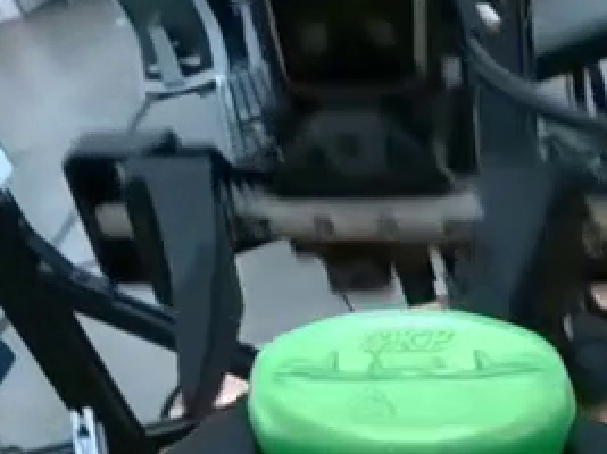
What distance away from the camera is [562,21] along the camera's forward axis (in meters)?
0.960

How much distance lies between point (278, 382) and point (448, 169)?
6.54 inches

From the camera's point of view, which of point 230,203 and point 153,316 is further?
point 153,316

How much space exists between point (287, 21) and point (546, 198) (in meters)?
0.090

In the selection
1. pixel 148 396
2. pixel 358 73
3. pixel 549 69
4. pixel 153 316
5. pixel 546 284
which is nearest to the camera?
pixel 546 284

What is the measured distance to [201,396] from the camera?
7.17 inches

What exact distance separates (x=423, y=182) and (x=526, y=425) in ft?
0.542

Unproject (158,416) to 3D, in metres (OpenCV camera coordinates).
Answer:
(-0.131, 0.172, 0.657)

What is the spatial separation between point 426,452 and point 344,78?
0.173 m

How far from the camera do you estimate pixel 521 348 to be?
3.55 inches

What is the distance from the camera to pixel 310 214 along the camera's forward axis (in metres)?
0.244

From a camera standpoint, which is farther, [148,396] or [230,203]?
[148,396]

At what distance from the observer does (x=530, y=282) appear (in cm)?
19.8

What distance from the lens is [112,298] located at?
1.866 feet

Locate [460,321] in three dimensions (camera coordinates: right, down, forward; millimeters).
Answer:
(21, 13, 98)

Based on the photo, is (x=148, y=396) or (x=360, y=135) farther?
(x=148, y=396)

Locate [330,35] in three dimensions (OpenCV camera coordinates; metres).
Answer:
(0.008, -0.056, 0.222)

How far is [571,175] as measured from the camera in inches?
8.36

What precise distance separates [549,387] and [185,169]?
0.534 feet

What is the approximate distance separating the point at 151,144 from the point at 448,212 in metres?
0.098

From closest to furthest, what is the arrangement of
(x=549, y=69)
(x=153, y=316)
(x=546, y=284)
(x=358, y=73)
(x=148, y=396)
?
(x=546, y=284)
(x=358, y=73)
(x=153, y=316)
(x=148, y=396)
(x=549, y=69)

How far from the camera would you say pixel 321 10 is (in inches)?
8.47

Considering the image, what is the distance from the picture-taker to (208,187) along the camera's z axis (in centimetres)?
22.4
